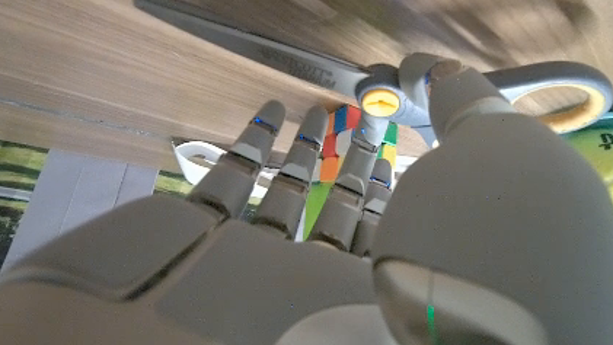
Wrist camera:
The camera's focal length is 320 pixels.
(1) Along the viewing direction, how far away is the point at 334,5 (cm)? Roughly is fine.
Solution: 15 cm.
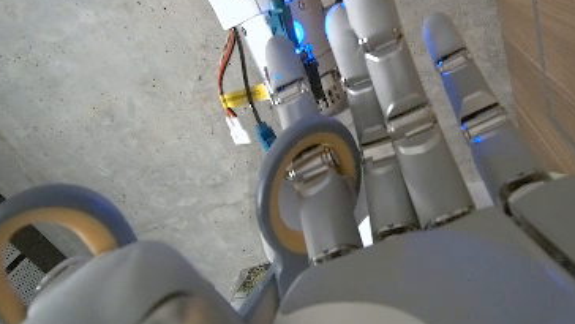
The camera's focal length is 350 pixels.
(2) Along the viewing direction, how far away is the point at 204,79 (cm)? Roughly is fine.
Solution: 94 cm.
